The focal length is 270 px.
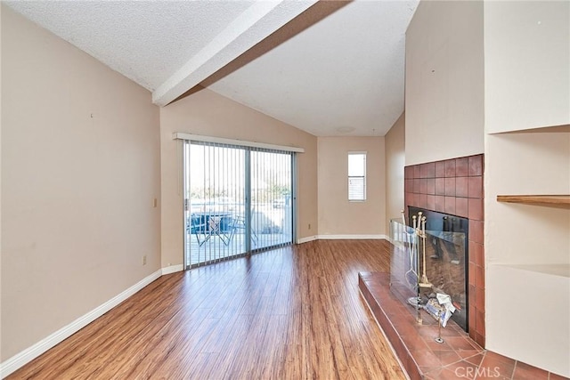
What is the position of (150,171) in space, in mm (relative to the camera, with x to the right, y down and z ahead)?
(-1765, -245, 3494)

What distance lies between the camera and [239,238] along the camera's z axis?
4680 mm

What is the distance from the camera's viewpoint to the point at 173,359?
1.92m

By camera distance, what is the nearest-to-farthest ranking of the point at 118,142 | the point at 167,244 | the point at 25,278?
the point at 25,278
the point at 118,142
the point at 167,244

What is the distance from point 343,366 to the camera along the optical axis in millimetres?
1838

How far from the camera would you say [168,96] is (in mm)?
3410

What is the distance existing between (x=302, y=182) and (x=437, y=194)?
12.1ft

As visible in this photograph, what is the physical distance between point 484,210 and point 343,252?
138 inches

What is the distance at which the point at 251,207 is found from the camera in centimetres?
484

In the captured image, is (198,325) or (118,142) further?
(118,142)

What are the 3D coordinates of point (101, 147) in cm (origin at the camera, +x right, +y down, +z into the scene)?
(-183, -43, 266)

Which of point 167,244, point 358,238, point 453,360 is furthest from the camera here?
point 358,238

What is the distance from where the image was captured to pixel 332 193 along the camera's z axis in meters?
6.32

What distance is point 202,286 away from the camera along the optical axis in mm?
3328

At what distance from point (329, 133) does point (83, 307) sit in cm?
522

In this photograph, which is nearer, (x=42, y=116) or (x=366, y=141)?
(x=42, y=116)

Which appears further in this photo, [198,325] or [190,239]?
[190,239]

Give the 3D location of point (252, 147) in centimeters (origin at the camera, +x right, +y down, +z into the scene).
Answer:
(-59, -77, 482)

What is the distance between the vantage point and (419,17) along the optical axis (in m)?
2.53

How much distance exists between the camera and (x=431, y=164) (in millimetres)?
2385

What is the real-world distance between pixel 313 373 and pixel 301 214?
416 centimetres

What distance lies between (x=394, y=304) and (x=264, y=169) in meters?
3.34

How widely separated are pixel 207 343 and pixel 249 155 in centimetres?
325
